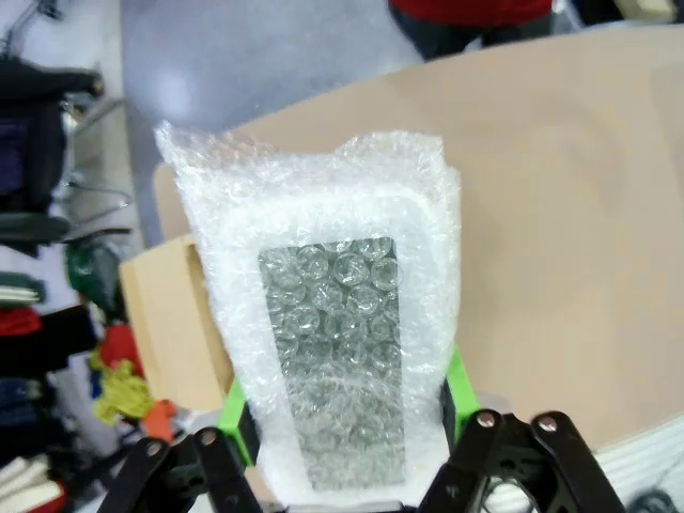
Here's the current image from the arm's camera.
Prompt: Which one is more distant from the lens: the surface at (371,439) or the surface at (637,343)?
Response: The surface at (637,343)

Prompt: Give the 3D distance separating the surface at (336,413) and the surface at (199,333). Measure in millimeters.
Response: 403 millimetres

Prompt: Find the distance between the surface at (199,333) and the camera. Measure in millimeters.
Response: 476 millimetres

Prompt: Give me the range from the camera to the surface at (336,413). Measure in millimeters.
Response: 120 millimetres

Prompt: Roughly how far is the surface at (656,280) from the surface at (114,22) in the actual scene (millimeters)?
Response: 2576 millimetres

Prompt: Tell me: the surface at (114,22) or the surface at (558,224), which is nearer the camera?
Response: The surface at (558,224)

